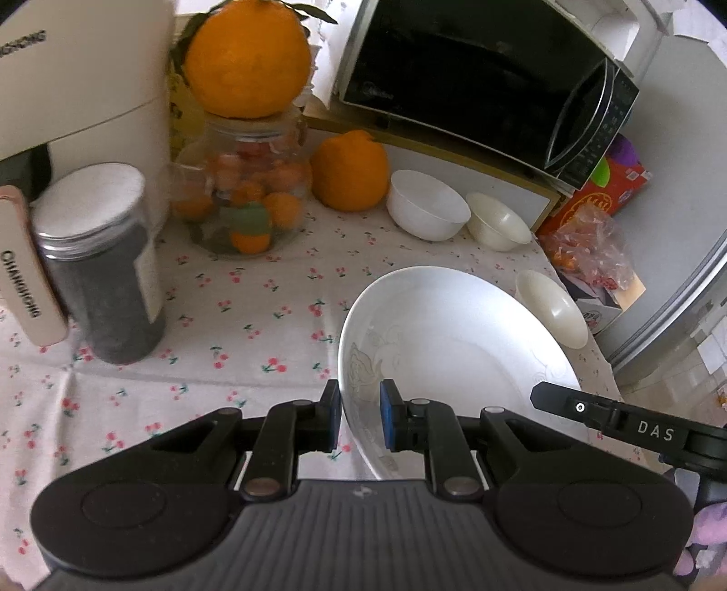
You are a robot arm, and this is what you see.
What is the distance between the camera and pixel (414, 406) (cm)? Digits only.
10.7
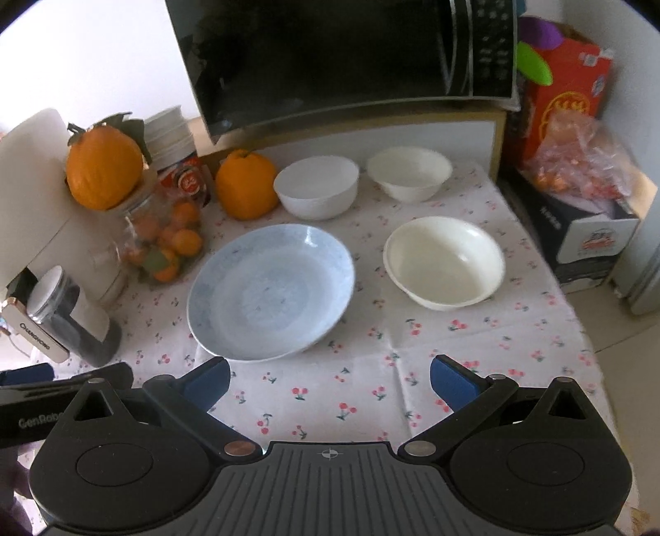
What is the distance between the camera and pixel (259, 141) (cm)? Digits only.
43.4
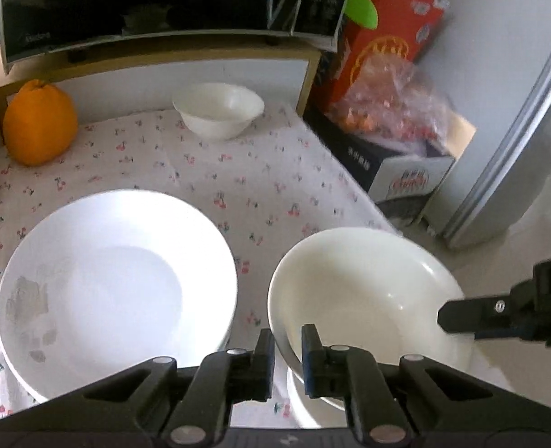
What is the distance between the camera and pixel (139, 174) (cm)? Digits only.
34.6
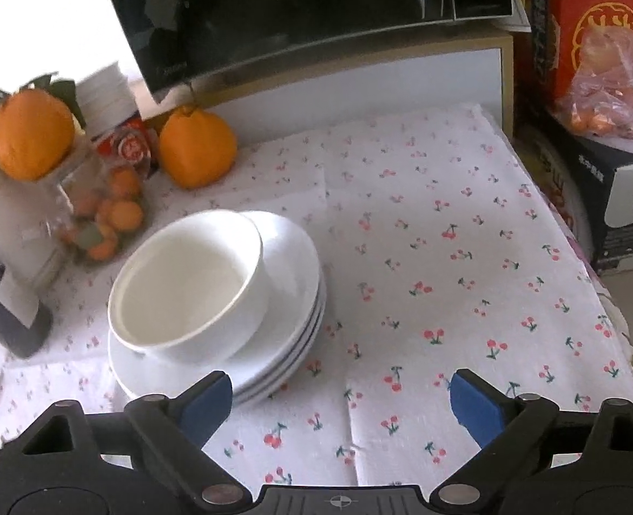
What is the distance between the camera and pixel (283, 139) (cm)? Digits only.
51.6
